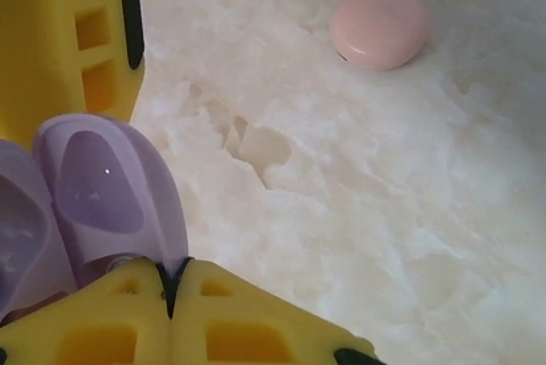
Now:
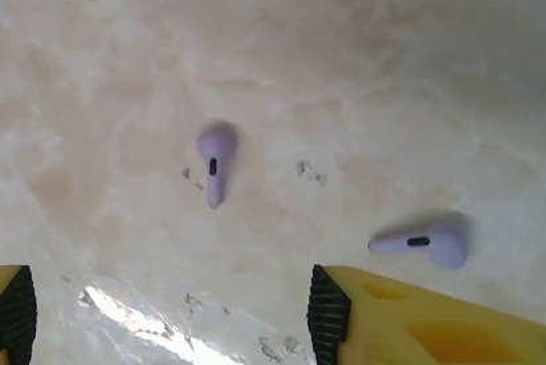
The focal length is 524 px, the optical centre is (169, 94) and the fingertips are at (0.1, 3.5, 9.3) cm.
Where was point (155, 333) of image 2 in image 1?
out of view
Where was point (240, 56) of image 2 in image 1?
[376, 339]
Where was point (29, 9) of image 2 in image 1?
[203, 152]
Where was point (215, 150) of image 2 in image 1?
out of view
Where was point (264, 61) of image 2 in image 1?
[398, 359]
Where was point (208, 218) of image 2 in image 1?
out of view
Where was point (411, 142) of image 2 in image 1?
out of view
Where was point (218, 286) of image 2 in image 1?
out of view
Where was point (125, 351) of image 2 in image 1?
out of view
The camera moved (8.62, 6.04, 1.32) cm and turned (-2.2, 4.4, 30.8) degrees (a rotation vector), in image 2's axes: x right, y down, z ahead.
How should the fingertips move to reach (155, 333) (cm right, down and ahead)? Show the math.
Same point in image 1: out of view, so can't triangulate
Depth by eye ≈ 23.6 cm
Right of the camera = (x − centre x) × depth ÷ focal length = (155 − 169) × 23.6 ÷ 524 = -0.6 cm
Down from the camera = (y − centre y) × depth ÷ focal length = (333 − 94) × 23.6 ÷ 524 = 10.8 cm
From the fingertips = (right, down, depth) − fingertips = (-0.6, 10.8, 23.6) − (0.1, 3.5, 9.3) = (-0.7, 7.3, 14.3) cm
Between the fingers? no
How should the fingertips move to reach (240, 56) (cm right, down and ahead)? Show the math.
Same point in image 1: (376, 339)
Lens distortion: small
Corrected for the turn = (376, 339) rotated by (2.2, -4.4, -30.8) degrees = (416, 185)
Disparity in x = 416 − 240 = 176 px
Pixels from centre = 416 − 169 = 247 px
Depth = (focal length × move right − pixels from centre × move ahead) ÷ disparity = (524 × 8.62 − 247 × 1.32) ÷ 176 = (4516.88 − 326.04) ÷ 176 = 4190.84 ÷ 176 = 23.8 cm
Right of the camera = (x − centre x) × depth ÷ focal length = (240 − 169) × 23.8 ÷ 524 = 3.2 cm
Down from the camera = (y − centre y) × depth ÷ focal length = (56 − 94) × 23.8 ÷ 524 = -1.7 cm
From the fingertips = (right, down, depth) − fingertips = (3.2, -1.7, 23.8) − (0.1, 3.5, 9.3) = (3.1, -5.2, 14.5) cm
Between the fingers? no
